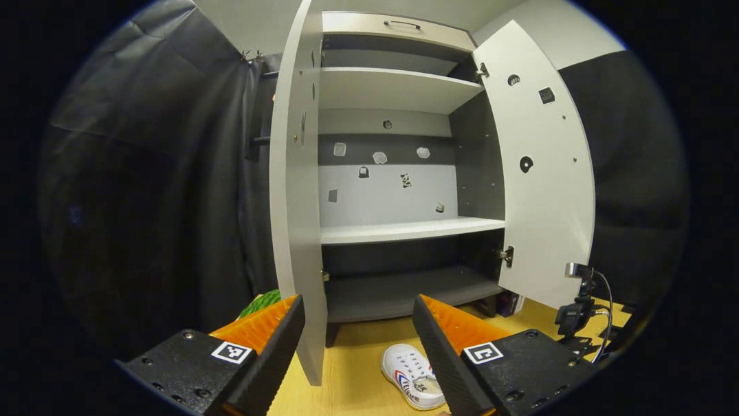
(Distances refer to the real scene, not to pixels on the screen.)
Quick check: how far is the point at column 207, row 86 from the point at column 414, row 86? Roughly is fine. 0.75 meters.
Find the distance between the point at column 369, row 311 and the camera. Roughly is fine. 0.41 meters.
distance camera the point at column 174, row 226
Roughly is fine. 0.47 meters.
depth from camera for the point at column 414, row 86
Roughly is fine. 0.52 meters.
Guess how far the point at column 333, row 113 is from the lens. Roughly is fine. 0.65 meters.
